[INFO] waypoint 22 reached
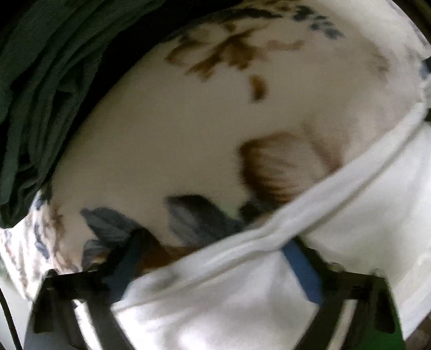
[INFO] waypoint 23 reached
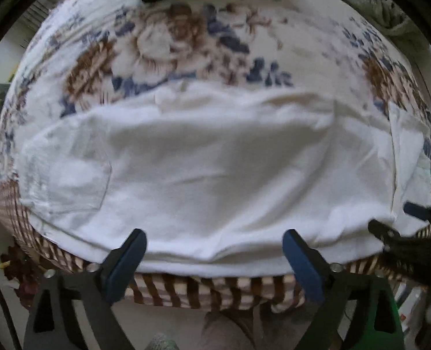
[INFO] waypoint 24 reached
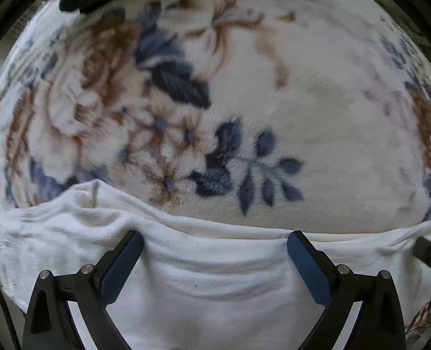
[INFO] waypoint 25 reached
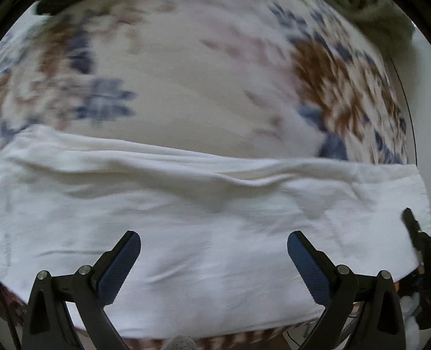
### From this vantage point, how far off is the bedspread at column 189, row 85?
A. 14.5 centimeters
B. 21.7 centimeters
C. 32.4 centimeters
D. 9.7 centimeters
A

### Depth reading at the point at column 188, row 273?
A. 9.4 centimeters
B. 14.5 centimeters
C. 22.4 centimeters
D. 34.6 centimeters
B

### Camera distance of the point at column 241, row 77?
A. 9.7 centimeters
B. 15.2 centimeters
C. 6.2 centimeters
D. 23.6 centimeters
B

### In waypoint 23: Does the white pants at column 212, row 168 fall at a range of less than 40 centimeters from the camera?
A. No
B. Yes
B

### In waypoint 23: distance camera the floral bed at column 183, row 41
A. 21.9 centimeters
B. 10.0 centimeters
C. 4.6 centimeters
A

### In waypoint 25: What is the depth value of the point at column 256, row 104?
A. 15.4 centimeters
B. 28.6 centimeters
A

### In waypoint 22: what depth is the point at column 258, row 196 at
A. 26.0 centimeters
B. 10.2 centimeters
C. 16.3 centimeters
B

